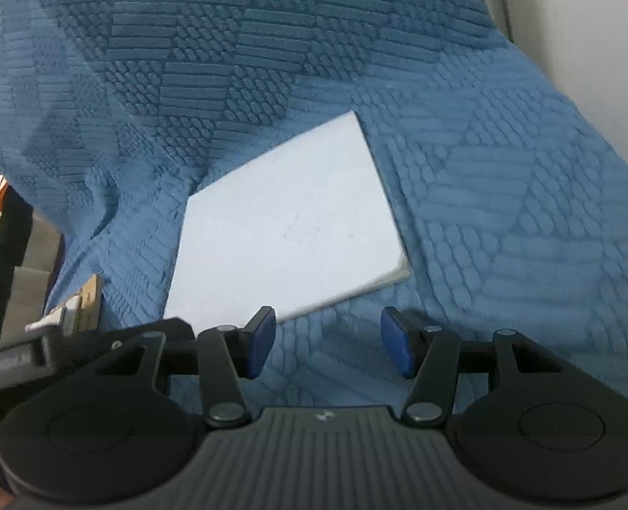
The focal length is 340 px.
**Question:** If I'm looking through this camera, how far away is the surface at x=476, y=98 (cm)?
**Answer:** 21.8 centimetres.

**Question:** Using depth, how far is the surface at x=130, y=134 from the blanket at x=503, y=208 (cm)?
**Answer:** 40.4 centimetres.

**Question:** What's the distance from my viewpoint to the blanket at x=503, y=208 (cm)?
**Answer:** 17.2 centimetres.

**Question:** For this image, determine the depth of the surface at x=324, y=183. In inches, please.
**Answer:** 9.7 inches.

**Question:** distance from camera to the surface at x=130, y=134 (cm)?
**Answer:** 35.4 centimetres.

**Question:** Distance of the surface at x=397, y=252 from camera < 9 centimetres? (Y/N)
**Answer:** N.

